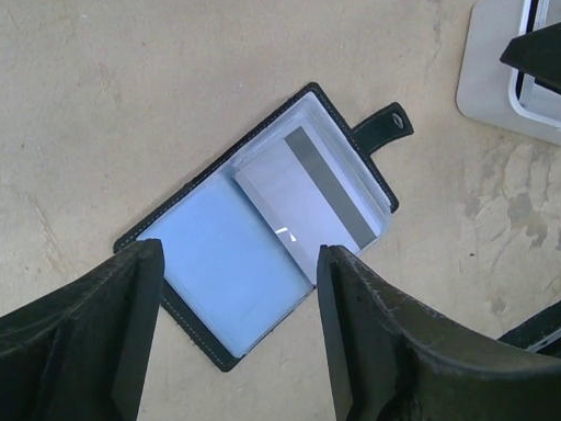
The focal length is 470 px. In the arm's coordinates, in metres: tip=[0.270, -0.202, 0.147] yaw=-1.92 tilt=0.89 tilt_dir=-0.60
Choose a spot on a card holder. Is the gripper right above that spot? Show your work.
Card holder: pixel (290, 195)
Going straight down, the gripper lands at: (183, 219)
Gap right in the image ≈ 0.062 m
Gap up in the image ≈ 0.014 m
Image right, in the arm's axes = (cos(yaw), sin(yaw)) = (cos(-1.92), sin(-1.92)) = (-0.342, -0.940)
Image up, in the arm's axes = (-sin(yaw), cos(yaw)) = (0.940, -0.342)
Move = gap right × image right + gap up × image up = 0.062 × (-0.342, -0.940) + 0.014 × (0.940, -0.342) = (-0.008, -0.063) m
Target = tip + move = (0.270, -0.202) + (-0.008, -0.063) = (0.262, -0.265) m
Length of the move = √((-0.008)² + (-0.063)²) = 0.064 m
Lined up (within 0.02 m)? 0.064 ≥ 0.02, so no
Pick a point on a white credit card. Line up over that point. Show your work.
White credit card: pixel (317, 212)
Going straight down, the gripper lands at: (183, 219)
Gap right in the image ≈ 0.078 m
Gap up in the image ≈ 0.004 m
Image right, in the arm's axes = (cos(yaw), sin(yaw)) = (cos(-1.92), sin(-1.92)) = (-0.342, -0.940)
Image up, in the arm's axes = (-sin(yaw), cos(yaw)) = (0.940, -0.342)
Move = gap right × image right + gap up × image up = 0.078 × (-0.342, -0.940) + 0.004 × (0.940, -0.342) = (-0.023, -0.075) m
Target = tip + move = (0.270, -0.202) + (-0.023, -0.075) = (0.247, -0.277) m
Length of the move = √((-0.023)² + (-0.075)²) = 0.078 m
Lined up already (within 0.02 m)? 0.078 ≥ 0.02, so no
